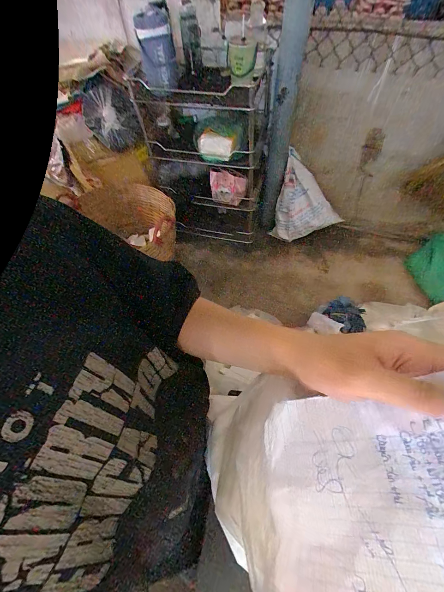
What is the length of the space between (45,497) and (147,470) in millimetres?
108

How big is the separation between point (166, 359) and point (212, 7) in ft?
4.718

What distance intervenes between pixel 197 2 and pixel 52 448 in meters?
1.640

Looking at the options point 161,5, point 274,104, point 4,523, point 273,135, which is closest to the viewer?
point 4,523

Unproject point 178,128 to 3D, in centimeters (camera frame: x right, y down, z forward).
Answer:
(-21.5, -83.7, 133.7)

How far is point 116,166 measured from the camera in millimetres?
1512

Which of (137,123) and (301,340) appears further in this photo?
(137,123)

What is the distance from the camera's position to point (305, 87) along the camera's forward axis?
4.026 feet

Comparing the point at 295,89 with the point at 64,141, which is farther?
the point at 64,141

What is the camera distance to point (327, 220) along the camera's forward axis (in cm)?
180.0

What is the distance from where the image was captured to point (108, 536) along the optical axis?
0.254m

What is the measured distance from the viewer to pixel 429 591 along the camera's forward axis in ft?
0.473

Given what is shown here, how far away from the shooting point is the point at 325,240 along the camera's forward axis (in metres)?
1.875

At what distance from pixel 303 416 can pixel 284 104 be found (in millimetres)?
1529

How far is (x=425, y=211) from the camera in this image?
165.7cm

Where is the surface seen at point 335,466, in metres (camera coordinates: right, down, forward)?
(0.084, 0.126, 0.199)

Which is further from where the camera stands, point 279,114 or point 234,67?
point 279,114

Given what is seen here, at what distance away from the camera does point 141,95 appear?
4.123ft

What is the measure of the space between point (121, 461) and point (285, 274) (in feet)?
6.012

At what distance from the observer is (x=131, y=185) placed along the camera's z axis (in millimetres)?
1568

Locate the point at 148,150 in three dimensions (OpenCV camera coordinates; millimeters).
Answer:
(-397, -786, 1448)

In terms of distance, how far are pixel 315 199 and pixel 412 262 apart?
890mm

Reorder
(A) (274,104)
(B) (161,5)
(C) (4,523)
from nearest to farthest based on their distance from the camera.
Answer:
1. (C) (4,523)
2. (B) (161,5)
3. (A) (274,104)
